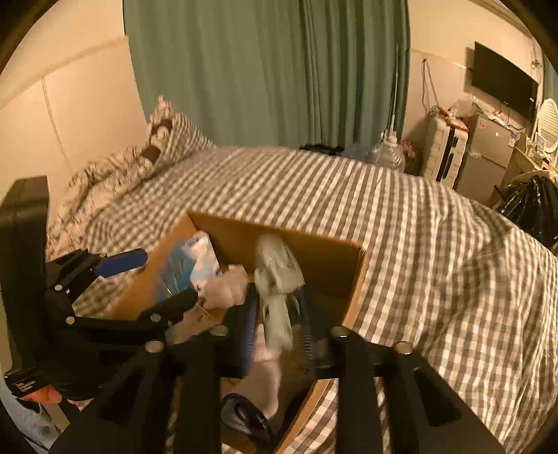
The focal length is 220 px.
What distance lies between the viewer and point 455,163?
1.09 metres

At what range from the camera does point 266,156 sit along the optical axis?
0.51 metres

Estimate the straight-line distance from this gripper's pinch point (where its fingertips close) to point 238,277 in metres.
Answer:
0.13

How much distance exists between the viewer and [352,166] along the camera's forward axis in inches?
17.77

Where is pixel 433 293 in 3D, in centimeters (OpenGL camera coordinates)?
(21.0, -8.0, -22.9)

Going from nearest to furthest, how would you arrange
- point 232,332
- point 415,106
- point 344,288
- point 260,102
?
point 232,332 < point 344,288 < point 260,102 < point 415,106

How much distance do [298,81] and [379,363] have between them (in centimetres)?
201.8

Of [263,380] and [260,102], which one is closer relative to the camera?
[263,380]

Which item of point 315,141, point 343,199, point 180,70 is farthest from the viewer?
point 315,141

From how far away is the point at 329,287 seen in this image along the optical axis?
239 mm

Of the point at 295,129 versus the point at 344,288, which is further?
the point at 295,129

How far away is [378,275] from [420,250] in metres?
0.08

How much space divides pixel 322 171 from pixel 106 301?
0.47 m

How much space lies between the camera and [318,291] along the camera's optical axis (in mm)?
257

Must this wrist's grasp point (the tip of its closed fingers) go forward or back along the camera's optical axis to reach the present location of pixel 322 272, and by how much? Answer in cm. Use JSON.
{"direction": "forward", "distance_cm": 9.4}

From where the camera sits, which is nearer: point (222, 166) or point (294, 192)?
point (294, 192)

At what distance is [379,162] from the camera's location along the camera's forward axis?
1225mm

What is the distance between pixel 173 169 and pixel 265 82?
1.08 meters

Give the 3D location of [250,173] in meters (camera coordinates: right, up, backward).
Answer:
(-0.062, 0.133, -0.459)

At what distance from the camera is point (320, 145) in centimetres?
205.2

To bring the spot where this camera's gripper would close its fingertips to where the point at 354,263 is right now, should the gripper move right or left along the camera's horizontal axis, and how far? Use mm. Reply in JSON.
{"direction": "right", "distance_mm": 69}

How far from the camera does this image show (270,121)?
53.93 inches

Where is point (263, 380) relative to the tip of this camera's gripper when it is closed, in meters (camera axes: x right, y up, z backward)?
(-0.013, -0.073, -0.005)

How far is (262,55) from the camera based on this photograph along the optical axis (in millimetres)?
1014

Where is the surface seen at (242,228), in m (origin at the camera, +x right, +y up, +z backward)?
(-0.039, 0.006, -0.229)

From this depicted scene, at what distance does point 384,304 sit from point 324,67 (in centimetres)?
204.8

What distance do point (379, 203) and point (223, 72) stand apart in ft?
3.40
